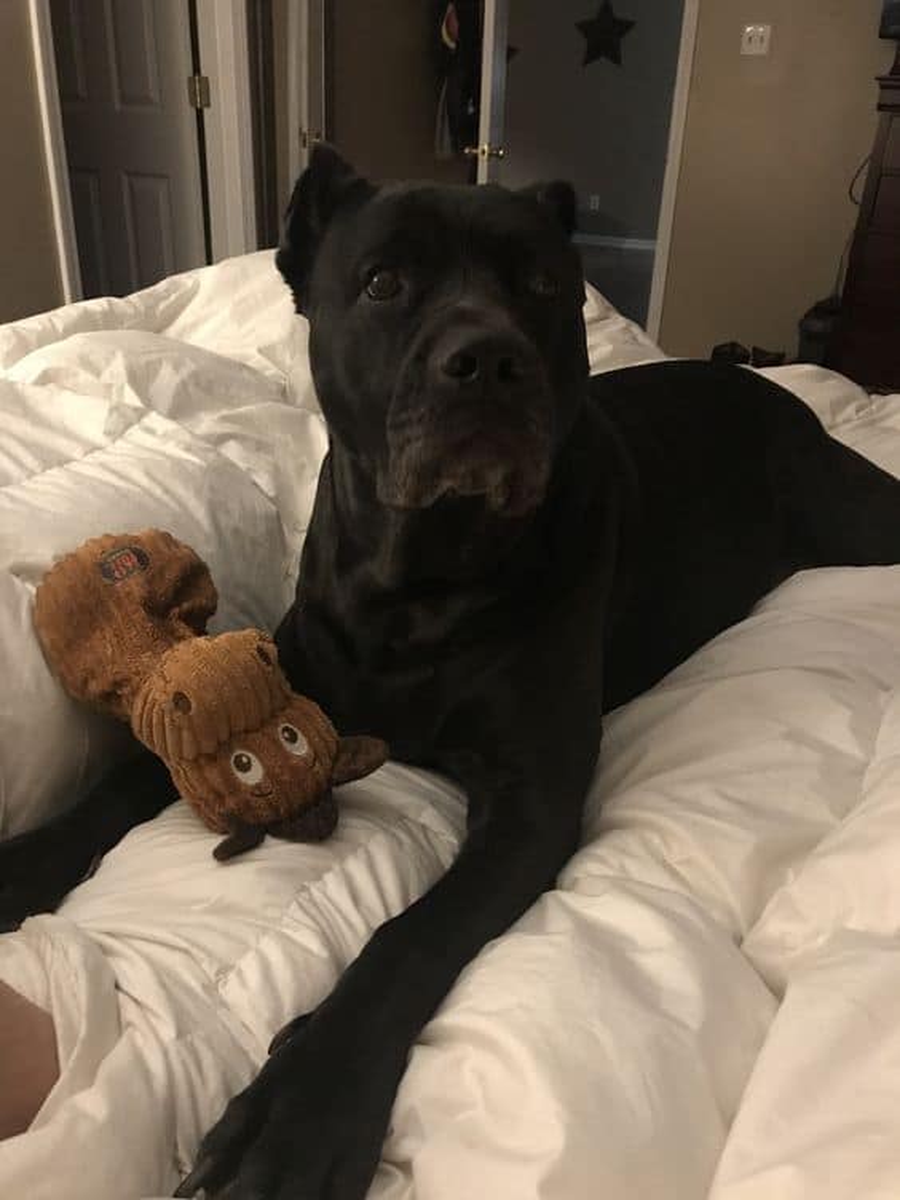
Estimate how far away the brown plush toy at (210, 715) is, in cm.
95.2
